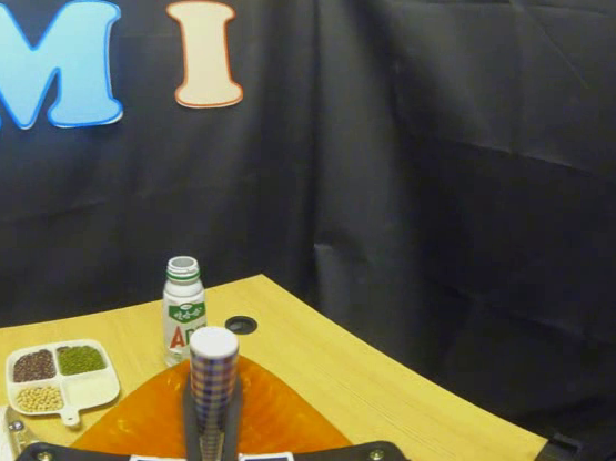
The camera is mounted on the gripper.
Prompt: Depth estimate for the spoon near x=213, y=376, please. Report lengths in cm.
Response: 9.8 centimetres

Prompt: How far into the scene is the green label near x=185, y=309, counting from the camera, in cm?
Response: 39.6 centimetres

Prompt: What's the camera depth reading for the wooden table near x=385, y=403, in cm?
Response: 43.6 centimetres

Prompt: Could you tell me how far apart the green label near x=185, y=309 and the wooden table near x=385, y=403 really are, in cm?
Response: 30.5 centimetres

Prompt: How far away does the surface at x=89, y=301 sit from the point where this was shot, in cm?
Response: 64.3 centimetres

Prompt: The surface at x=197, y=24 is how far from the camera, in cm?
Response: 65.5 centimetres

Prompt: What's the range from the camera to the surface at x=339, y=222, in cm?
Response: 91.2 centimetres

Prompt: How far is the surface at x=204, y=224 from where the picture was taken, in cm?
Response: 80.6 centimetres

